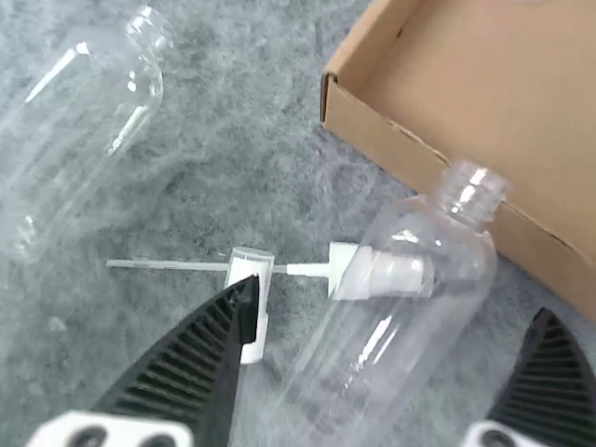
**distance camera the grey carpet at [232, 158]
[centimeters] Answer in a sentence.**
The camera is separated from the grey carpet at [232, 158] by 19.2 cm.

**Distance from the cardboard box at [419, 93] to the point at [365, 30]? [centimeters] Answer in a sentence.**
As the crow flies, the point at [365, 30] to the cardboard box at [419, 93] is 5.7 cm.

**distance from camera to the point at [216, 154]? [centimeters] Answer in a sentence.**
The z-distance from the camera to the point at [216, 154] is 19.2 cm.

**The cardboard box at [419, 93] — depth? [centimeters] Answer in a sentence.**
The distance between the lens and the cardboard box at [419, 93] is 20.0 cm.

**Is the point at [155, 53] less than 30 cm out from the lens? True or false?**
true

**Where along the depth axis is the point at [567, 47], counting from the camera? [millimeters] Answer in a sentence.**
The z-distance from the camera to the point at [567, 47] is 200 mm.

